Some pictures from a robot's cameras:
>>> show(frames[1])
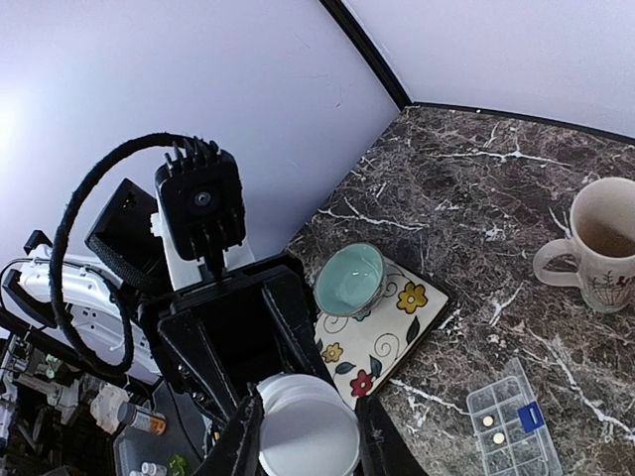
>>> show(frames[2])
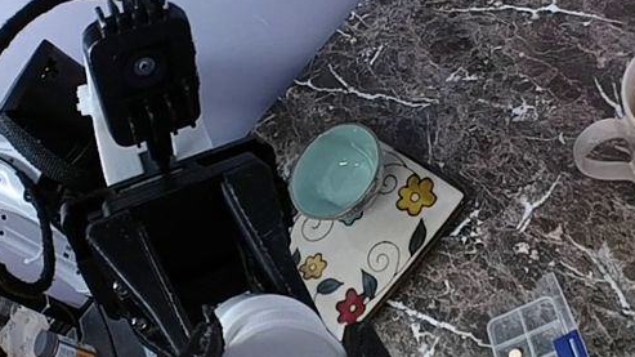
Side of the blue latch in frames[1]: right.
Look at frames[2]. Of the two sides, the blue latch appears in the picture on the right.
